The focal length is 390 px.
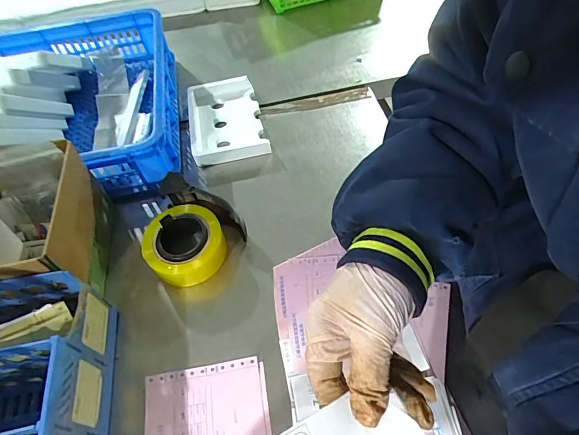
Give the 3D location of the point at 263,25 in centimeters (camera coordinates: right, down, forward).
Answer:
(-5.8, -42.5, 85.8)

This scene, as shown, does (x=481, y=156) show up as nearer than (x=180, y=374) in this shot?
Yes

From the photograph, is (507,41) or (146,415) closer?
(507,41)

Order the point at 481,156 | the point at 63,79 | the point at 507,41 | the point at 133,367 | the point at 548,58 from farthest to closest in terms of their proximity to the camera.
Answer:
the point at 63,79, the point at 133,367, the point at 481,156, the point at 507,41, the point at 548,58

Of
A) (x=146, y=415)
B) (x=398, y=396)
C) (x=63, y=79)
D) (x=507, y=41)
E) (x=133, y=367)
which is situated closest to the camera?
(x=507, y=41)

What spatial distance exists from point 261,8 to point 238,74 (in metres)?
0.264

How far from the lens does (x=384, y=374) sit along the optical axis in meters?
0.246

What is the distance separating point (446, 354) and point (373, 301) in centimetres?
25.9

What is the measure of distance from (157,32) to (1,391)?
2.062ft

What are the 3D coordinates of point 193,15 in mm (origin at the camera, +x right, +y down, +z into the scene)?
(-214, -450, 860)

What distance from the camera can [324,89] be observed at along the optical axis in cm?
76.6

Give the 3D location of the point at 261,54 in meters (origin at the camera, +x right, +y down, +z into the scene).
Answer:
(-0.060, -0.345, 0.818)

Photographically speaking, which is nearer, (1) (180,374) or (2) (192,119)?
(1) (180,374)

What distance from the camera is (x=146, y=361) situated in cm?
49.8

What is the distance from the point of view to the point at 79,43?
78.4 cm

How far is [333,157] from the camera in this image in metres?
0.671

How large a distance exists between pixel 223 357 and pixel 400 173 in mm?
334

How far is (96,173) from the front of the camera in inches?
23.27

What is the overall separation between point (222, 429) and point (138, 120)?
51.0cm

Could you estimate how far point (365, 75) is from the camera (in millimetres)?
783

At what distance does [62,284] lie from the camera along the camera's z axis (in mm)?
449

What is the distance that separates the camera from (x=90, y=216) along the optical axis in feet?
1.842

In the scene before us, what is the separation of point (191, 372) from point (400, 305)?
322mm
